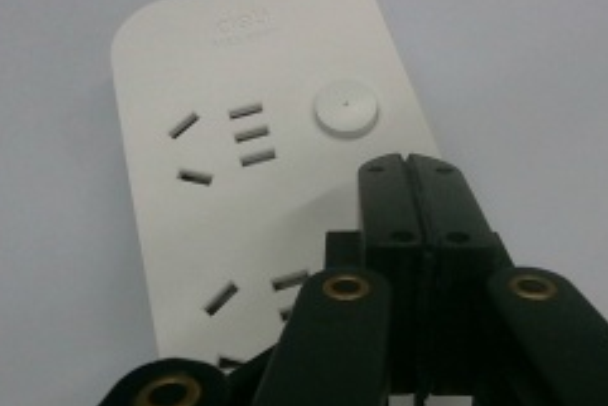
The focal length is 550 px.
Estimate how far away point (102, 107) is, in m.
0.164
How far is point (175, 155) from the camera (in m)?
0.121
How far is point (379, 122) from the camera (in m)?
0.123
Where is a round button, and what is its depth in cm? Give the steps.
Location: (344, 102)
Endpoints: (316, 109), (377, 109)
Size in the image = 377 - 316 = 61 px
Actual size ≈ 1.4 cm
Distance from the camera = focal length × actual size / size in the image = 550 × 1.4 / 61 = 12.6 cm
